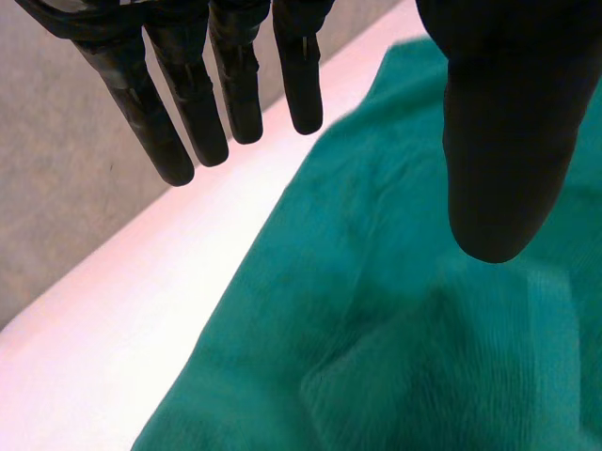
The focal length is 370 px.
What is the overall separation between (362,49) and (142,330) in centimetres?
68.4

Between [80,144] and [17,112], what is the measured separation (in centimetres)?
9.6

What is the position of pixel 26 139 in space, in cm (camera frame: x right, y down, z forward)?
(-45.5, -14.8, 60.5)

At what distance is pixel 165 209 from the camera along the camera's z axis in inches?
26.40

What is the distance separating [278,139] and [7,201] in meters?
0.469

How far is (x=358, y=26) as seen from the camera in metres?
0.860

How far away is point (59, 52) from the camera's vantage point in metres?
0.596

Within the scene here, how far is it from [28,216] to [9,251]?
69 mm

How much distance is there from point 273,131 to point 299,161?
0.171 m

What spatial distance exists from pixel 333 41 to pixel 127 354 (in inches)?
29.95

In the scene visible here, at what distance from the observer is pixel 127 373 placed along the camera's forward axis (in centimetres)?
38.4

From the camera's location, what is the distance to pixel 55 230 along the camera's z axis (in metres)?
0.661

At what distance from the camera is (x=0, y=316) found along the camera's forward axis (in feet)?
2.139

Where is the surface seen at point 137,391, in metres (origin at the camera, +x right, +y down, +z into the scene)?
(-0.160, 0.159, 0.358)

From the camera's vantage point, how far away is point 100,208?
0.689 metres

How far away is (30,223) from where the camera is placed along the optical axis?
640 millimetres

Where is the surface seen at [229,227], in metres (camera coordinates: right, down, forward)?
(-0.097, -0.001, 0.499)

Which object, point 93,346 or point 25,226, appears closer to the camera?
point 93,346

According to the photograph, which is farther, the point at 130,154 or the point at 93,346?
the point at 130,154

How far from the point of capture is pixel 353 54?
777 mm

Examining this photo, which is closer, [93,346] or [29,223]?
[93,346]
